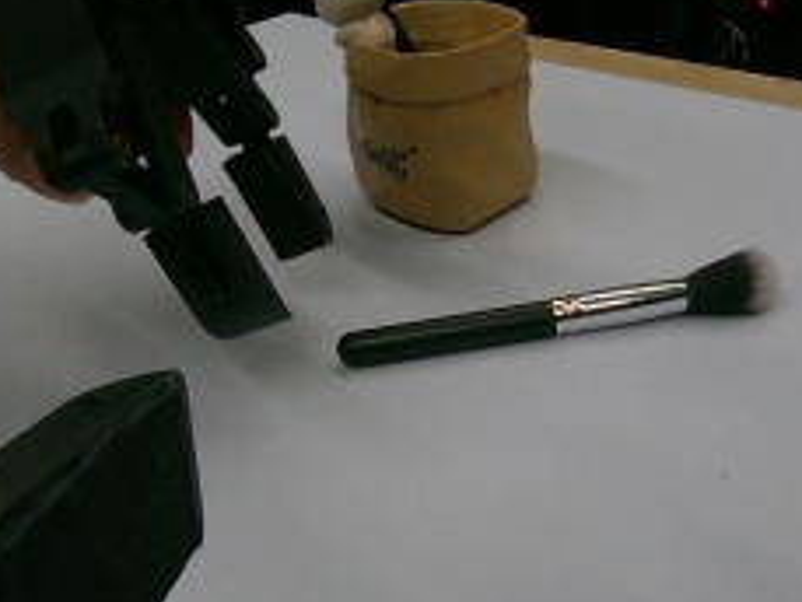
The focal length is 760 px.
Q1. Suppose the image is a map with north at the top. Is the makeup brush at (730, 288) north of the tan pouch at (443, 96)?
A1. no

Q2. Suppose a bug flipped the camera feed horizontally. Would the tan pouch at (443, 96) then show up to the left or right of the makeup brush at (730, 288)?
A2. right

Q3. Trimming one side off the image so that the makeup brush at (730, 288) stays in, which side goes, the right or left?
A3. left

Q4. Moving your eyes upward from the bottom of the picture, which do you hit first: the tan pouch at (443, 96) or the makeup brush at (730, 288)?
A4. the makeup brush

